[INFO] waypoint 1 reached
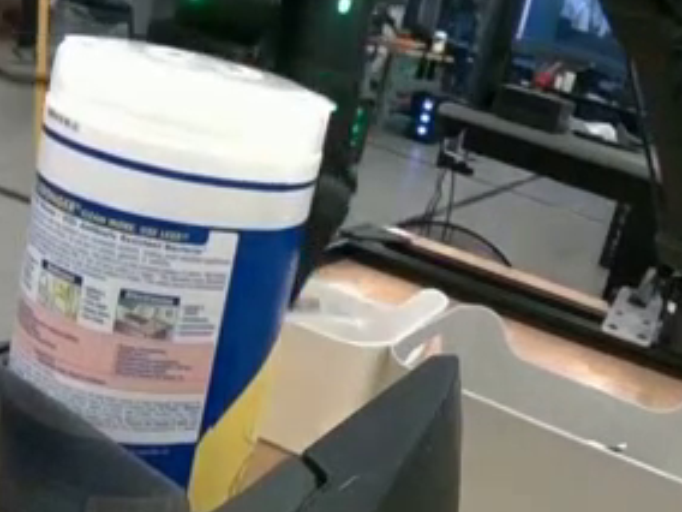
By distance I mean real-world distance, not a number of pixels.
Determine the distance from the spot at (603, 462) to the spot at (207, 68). Best guess: 25.4 cm.
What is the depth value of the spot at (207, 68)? Approximately 32.8 cm.
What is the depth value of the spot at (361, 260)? About 83.9 cm.
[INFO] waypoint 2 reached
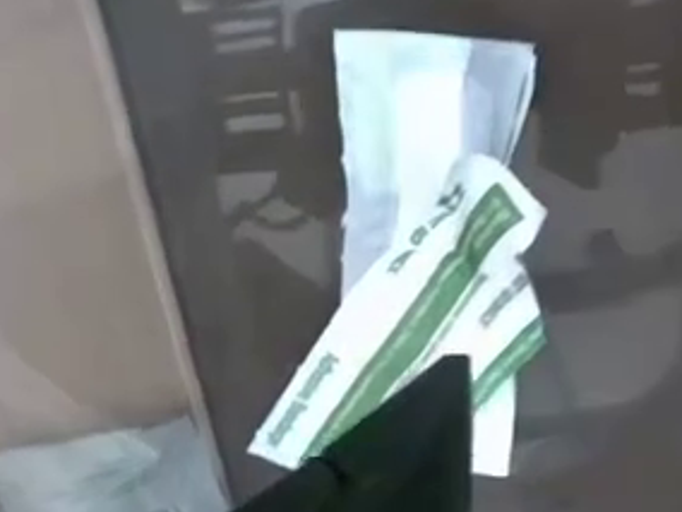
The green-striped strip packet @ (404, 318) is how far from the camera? Roughly 13.8 cm.
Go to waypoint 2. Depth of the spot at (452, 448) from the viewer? About 8.7 cm.
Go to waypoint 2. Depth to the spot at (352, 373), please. Somewhere near 15.0 cm.
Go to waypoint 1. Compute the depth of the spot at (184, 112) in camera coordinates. It's about 30.0 cm away.
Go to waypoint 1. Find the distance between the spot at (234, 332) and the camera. About 34.0 cm.
